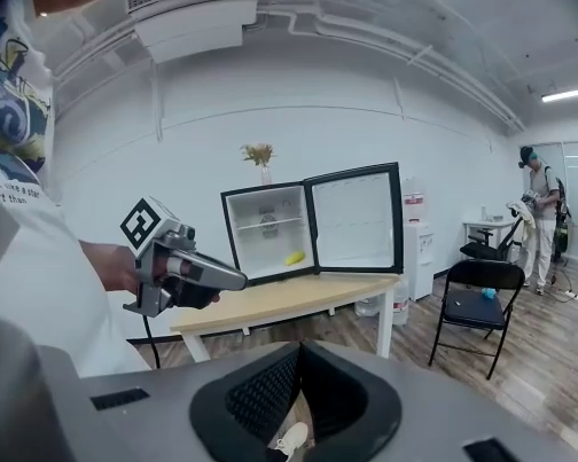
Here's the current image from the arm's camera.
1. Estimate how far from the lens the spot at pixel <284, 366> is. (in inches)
3.0 in
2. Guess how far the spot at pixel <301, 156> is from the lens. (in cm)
157.2 cm
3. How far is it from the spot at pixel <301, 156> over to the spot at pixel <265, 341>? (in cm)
174.8 cm
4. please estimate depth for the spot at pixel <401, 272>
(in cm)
62.1 cm
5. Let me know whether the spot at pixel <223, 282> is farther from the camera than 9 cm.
yes
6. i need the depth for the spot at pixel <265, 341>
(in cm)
141.0 cm
